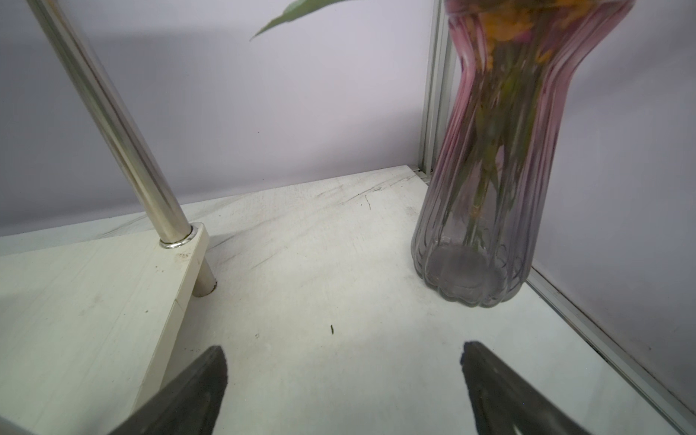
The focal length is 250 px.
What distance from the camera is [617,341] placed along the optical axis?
0.21 meters

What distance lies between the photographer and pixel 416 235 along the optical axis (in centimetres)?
25.5

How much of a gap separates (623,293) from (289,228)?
0.34 m

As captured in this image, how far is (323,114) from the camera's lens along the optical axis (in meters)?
0.41

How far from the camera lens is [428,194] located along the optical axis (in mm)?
233

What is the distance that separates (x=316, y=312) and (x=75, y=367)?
157 mm

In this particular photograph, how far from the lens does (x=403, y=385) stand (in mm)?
185

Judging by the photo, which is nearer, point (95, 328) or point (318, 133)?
point (95, 328)

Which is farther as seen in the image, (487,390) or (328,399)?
(328,399)

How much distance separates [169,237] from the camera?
0.702 ft

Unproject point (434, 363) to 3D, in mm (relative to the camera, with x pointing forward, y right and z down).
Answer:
(196, 66, 105)

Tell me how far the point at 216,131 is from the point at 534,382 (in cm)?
46.2

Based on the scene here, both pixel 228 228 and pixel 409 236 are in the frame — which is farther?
pixel 228 228

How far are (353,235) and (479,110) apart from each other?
0.631ft

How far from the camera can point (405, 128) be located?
45.6 centimetres

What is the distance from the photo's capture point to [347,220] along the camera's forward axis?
0.34 meters

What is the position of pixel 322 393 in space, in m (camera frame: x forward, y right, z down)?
(0.182, -0.019, 0.119)
